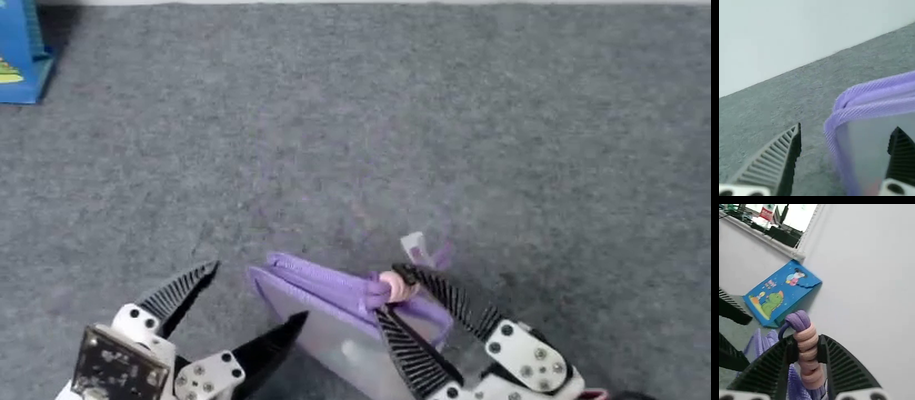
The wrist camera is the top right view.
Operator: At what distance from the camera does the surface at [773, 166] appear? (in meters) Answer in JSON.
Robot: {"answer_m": 0.086}
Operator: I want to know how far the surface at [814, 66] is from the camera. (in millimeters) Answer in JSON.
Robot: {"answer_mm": 592}
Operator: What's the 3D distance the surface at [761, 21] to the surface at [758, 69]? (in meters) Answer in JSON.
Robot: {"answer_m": 0.136}
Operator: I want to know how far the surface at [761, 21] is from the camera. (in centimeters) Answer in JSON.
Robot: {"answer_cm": 48.2}
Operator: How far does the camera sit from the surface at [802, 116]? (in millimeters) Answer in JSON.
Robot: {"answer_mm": 425}
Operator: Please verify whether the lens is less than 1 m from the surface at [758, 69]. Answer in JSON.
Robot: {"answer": true}
